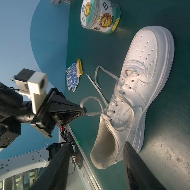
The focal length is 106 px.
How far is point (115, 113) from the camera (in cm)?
19.4
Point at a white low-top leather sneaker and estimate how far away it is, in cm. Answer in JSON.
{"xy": [143, 78], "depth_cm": 18.1}
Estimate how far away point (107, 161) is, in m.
0.21
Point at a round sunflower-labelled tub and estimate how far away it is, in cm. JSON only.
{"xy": [100, 16], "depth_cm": 26.9}
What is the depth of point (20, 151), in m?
0.77
